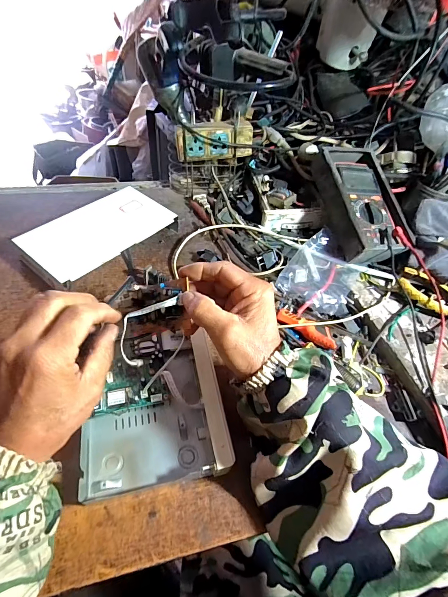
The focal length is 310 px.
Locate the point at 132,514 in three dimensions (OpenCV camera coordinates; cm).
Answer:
(-8.8, 20.7, 30.0)

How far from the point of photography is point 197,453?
1.114ft

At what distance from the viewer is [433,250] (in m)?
0.478

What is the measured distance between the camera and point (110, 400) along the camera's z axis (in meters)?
0.358

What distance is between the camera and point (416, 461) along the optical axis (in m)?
0.279

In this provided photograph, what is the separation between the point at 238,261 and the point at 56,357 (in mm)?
350

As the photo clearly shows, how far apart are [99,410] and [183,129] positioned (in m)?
0.451

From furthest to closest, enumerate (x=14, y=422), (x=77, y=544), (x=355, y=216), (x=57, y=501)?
(x=355, y=216) > (x=77, y=544) > (x=57, y=501) > (x=14, y=422)

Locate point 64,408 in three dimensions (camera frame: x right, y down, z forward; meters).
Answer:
(-0.124, 0.085, 0.242)

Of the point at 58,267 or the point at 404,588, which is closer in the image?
the point at 404,588

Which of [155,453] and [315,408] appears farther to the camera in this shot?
[155,453]

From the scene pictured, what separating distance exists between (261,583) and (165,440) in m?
0.350

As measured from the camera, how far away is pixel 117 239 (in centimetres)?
48.7

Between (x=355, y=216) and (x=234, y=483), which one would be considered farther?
(x=355, y=216)

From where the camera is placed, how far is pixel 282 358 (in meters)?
0.282

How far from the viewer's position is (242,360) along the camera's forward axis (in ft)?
0.897

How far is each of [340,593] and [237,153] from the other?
1.970ft

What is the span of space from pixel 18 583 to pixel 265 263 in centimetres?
44.4

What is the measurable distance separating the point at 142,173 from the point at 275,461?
1.623m

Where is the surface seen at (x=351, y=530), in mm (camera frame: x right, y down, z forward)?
(104, 189, 254)

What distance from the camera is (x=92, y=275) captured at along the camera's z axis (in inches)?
19.12

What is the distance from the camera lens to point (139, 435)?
1.128ft

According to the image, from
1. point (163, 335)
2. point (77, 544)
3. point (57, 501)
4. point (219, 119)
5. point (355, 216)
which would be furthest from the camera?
point (219, 119)
